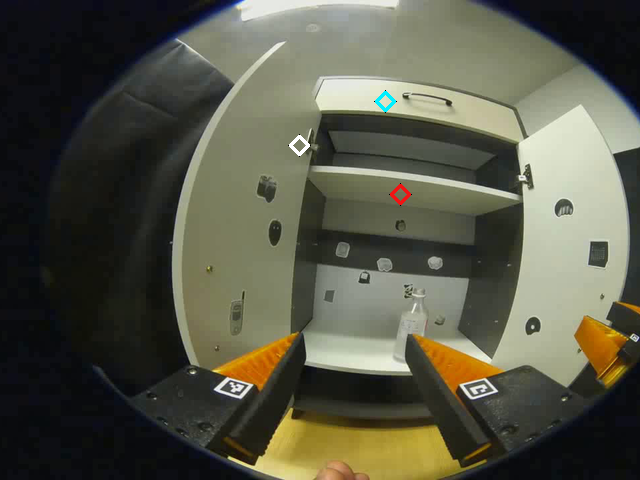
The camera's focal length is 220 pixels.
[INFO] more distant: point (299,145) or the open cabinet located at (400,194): open cabinet located at (400,194)
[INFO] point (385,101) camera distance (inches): 14.6
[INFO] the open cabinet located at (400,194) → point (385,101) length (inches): 10.7
